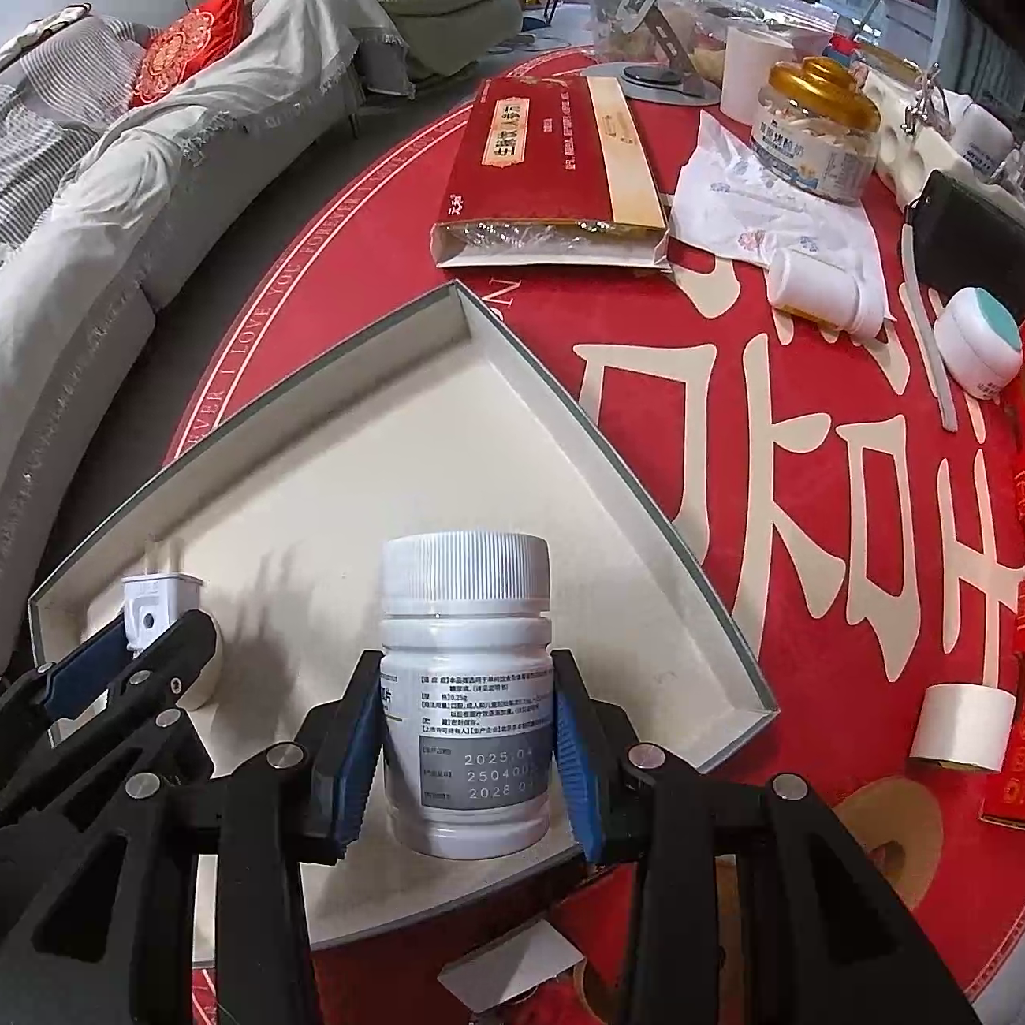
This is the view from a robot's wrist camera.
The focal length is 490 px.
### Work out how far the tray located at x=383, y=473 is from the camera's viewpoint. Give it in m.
approximately 0.203 meters

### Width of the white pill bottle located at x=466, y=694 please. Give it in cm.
approximately 3.5 centimeters

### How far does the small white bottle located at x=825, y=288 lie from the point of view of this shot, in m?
approximately 0.165 meters

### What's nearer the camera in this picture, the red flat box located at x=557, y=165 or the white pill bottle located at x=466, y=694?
the white pill bottle

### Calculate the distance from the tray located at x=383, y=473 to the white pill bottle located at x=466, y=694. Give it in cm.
approximately 13.2 centimeters

